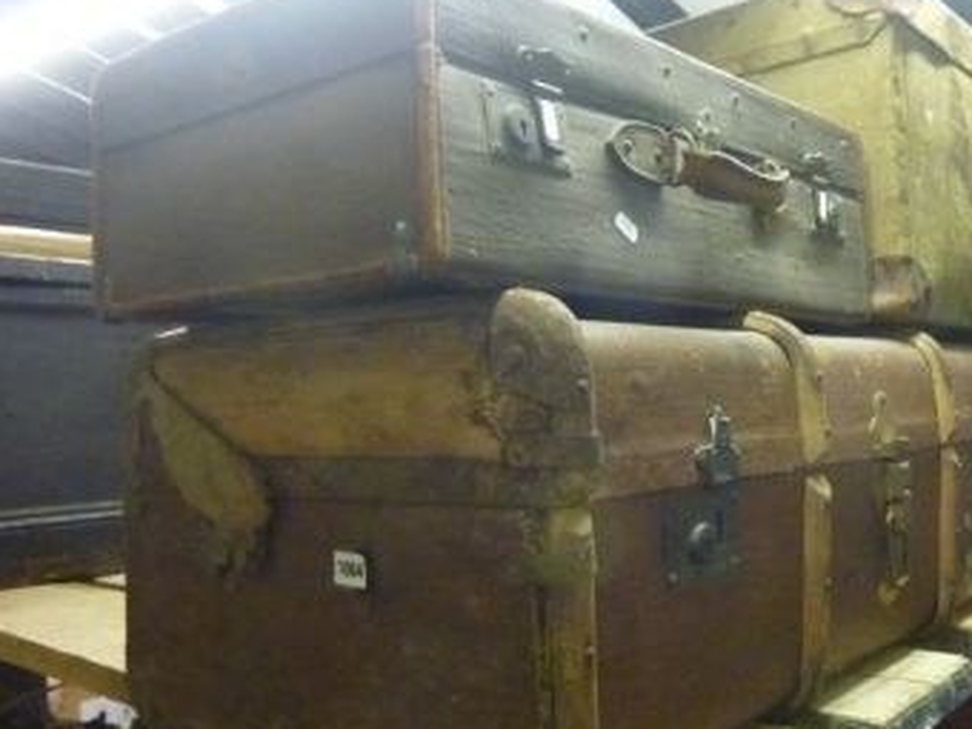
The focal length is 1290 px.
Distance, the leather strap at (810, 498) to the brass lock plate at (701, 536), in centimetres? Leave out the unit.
16.6
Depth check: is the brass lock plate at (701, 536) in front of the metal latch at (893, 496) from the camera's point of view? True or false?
true
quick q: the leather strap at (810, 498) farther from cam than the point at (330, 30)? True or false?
true
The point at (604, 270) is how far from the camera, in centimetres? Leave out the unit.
95.0
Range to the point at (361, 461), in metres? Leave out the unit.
0.918
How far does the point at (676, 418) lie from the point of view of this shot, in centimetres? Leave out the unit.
93.7
